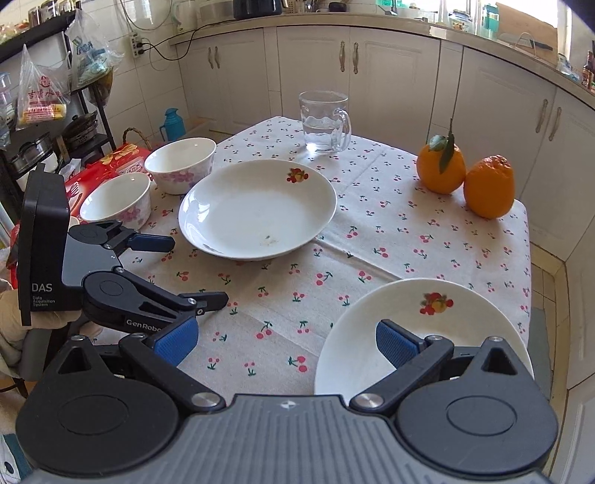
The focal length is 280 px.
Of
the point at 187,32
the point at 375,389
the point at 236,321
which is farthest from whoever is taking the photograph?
the point at 187,32

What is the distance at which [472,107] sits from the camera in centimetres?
74.8

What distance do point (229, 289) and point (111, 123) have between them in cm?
168.2

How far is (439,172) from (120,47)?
1785mm

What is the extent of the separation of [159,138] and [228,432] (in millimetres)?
1862

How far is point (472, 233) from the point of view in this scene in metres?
0.304

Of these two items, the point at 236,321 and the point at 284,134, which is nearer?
the point at 236,321

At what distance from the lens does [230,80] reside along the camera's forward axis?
52.94 inches

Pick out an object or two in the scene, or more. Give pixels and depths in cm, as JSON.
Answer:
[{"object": "cherry-print cloth", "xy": [283, 283], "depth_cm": 26.7}]

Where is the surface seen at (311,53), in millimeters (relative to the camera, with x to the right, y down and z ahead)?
(103, -894, 988)

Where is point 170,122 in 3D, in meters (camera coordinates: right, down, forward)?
(-0.720, -0.810, 1.440)

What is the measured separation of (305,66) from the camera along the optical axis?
1050mm

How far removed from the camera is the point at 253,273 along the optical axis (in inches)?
10.91

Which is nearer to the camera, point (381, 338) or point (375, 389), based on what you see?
point (375, 389)

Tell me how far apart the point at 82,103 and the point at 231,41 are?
903 mm

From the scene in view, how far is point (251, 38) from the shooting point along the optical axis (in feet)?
3.513

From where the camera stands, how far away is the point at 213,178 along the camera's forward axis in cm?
34.8

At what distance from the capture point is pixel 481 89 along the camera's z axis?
67.6 cm
